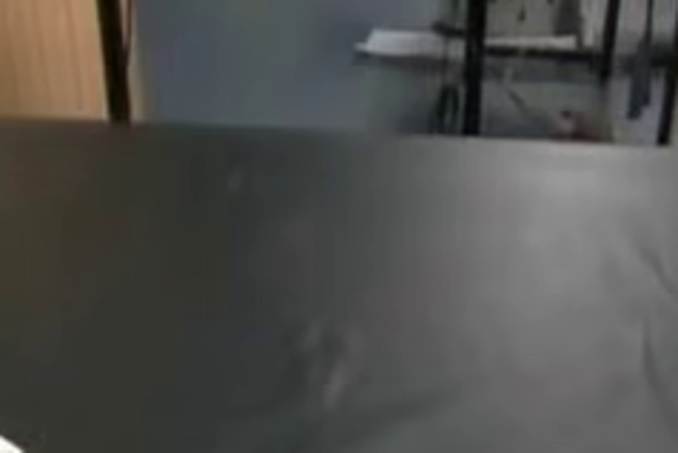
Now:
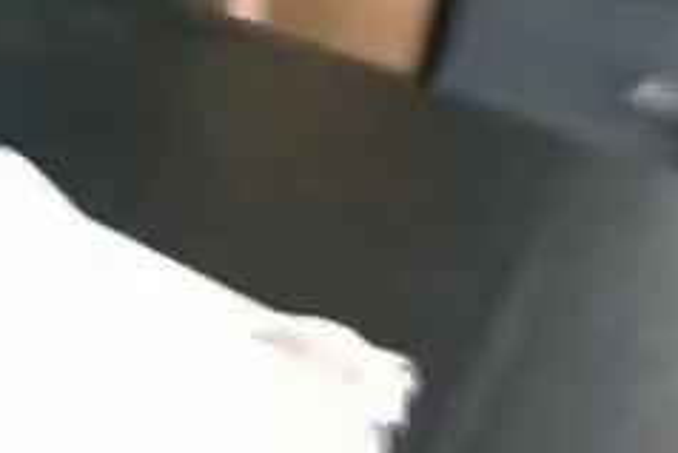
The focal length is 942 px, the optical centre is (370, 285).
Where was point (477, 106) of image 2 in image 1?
[53, 128]
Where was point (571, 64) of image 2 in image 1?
[299, 36]
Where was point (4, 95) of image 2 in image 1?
out of view
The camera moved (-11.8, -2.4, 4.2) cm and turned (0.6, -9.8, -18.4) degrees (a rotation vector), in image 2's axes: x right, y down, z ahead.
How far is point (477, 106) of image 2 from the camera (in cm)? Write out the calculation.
Same point in image 1: (53, 128)
Lens distortion: small
With the camera's turn undone = (53, 128) rotated by (-0.6, 9.8, 18.4) degrees = (283, 80)
Parallax in x = 283 - 477 = -194 px
Pixels from centre = 283 - 370 = -87 px
Depth = (focal length × move right - pixels from centre × move ahead) / parallax = (942 × (-11.8) - (-87) × 4.2) / (-194) = (-11115.6 - (-365.4)) / (-194) = -10750.2 / (-194) = 55.4 cm
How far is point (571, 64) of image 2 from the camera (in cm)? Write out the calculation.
Same point in image 1: (299, 36)
Lens distortion: small
With the camera's turn undone = (299, 36) rotated by (-0.6, 9.8, 18.4) degrees = (539, 60)
Parallax in x = 539 - 571 = -32 px
Pixels from centre = 539 - 370 = 169 px
Depth = (focal length × move right - pixels from centre × move ahead) / parallax = (942 × (-11.8) - 169 × 4.2) / (-32) = (-11115.6 - 709.8) / (-32) = -11825.4 / (-32) = 369.5 cm
